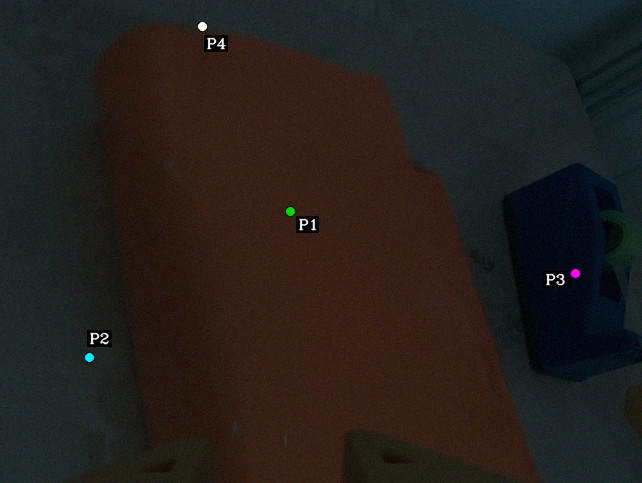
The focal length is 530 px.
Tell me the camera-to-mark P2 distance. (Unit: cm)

20.5 cm

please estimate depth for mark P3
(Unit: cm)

40.1 cm

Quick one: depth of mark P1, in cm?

20.5 cm

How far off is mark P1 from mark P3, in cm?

28.0 cm

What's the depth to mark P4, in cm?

31.5 cm

